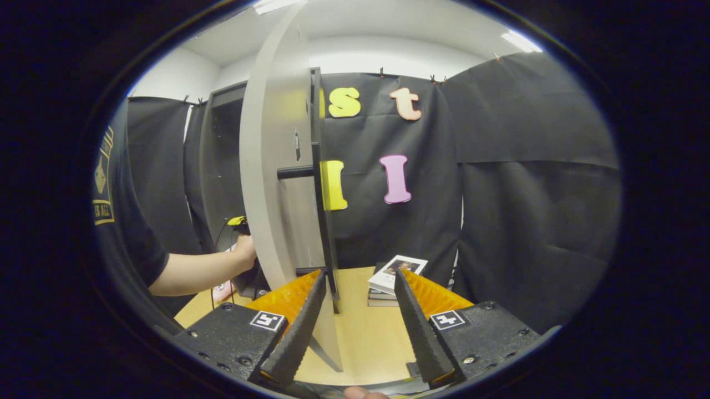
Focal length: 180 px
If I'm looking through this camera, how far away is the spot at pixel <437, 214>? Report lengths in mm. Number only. 1051
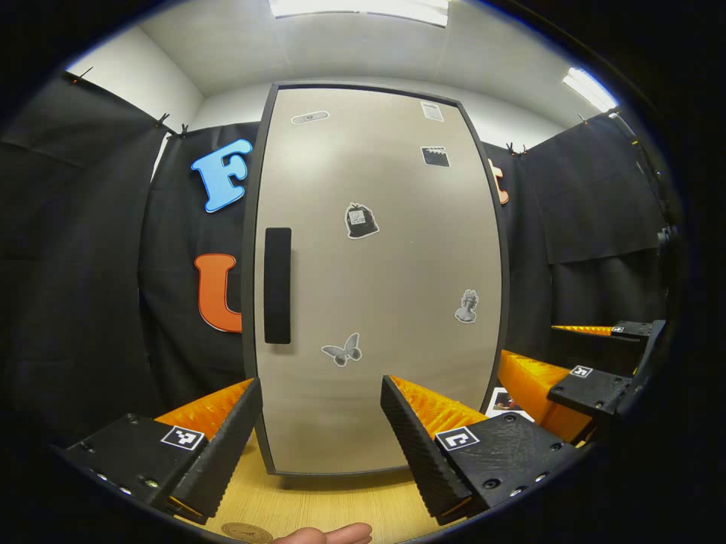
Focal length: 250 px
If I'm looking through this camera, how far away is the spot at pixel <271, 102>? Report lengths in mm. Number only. 315
